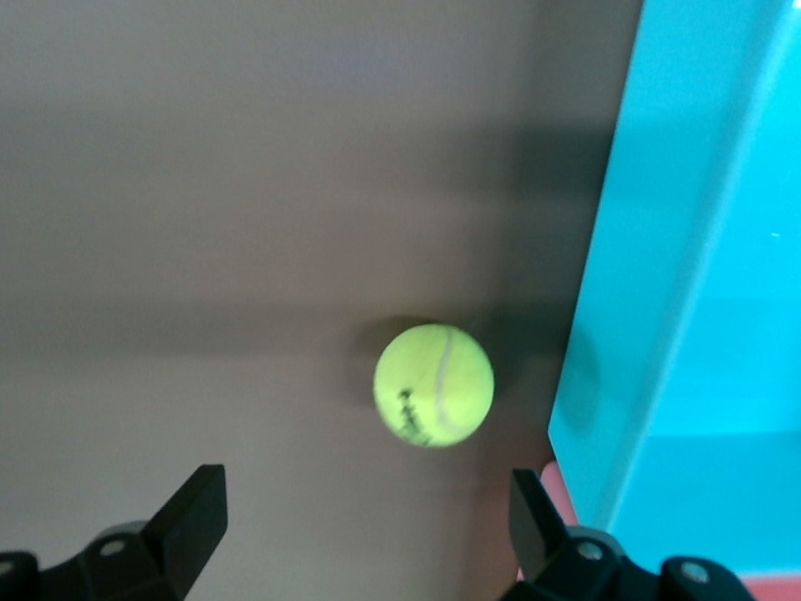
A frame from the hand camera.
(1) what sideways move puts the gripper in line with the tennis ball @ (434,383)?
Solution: right: 3cm
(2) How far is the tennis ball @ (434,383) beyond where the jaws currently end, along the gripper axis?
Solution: 9cm
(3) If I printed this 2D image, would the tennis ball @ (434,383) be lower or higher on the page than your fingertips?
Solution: higher
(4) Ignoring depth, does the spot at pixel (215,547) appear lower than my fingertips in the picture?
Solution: yes
